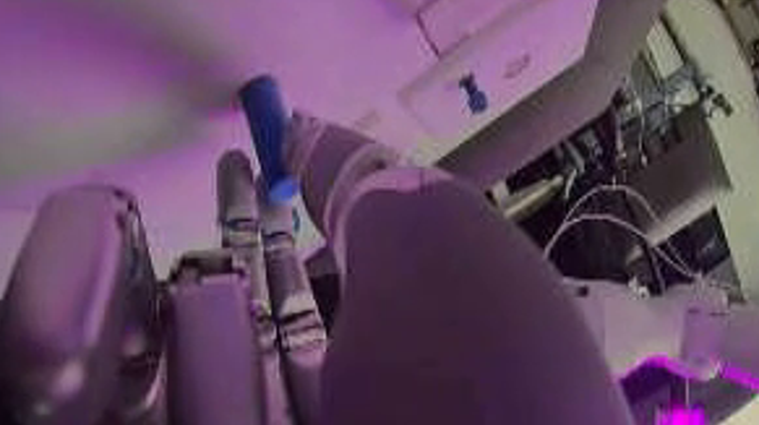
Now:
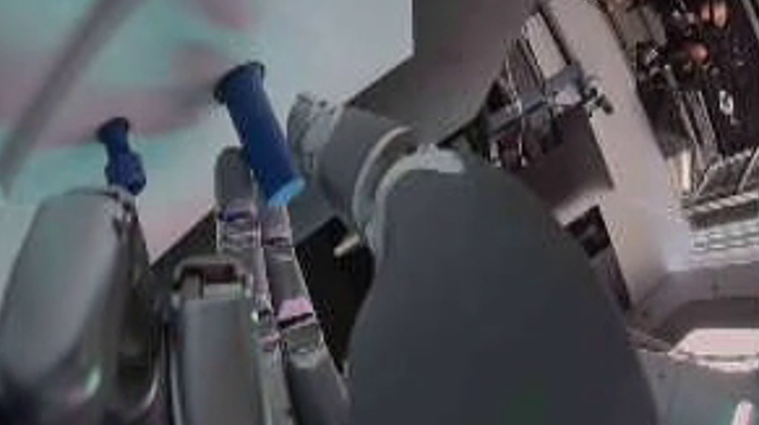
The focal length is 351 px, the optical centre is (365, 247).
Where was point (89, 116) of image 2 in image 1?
[462, 69]
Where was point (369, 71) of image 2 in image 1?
[557, 67]
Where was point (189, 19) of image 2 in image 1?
[514, 32]
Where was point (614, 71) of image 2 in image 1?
[732, 70]
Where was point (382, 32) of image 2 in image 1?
[570, 44]
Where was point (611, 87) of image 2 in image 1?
[730, 86]
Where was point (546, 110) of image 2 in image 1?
[665, 109]
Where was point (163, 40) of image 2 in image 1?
[502, 39]
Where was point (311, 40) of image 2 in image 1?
[543, 47]
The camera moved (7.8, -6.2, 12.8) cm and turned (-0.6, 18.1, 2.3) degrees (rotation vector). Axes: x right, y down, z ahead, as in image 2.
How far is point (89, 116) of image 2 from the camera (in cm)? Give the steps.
In image 1: (462, 69)
Lens distortion: too large to triangulate
Estimated depth ≈ 8.9 cm
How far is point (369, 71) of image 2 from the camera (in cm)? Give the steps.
In image 1: (557, 67)
Lens distortion: too large to triangulate
Estimated depth ≈ 20.9 cm
